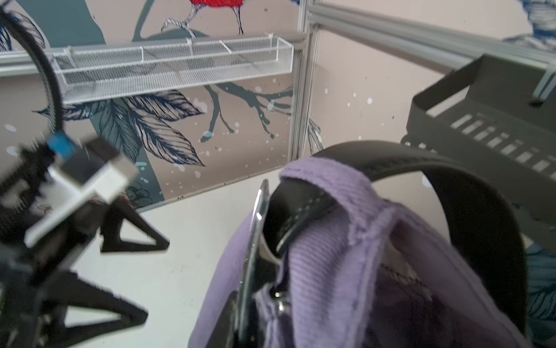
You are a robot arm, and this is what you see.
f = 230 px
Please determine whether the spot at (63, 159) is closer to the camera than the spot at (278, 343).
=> No.
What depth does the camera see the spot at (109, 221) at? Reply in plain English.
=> In this image, the depth of the spot at (109, 221) is roughly 26.0 centimetres.
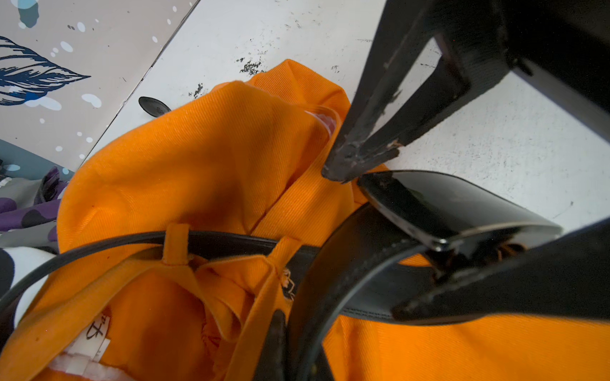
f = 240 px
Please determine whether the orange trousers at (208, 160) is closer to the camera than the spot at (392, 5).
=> No.
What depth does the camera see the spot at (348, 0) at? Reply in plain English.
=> In this image, the depth of the spot at (348, 0) is roughly 35.4 centimetres.
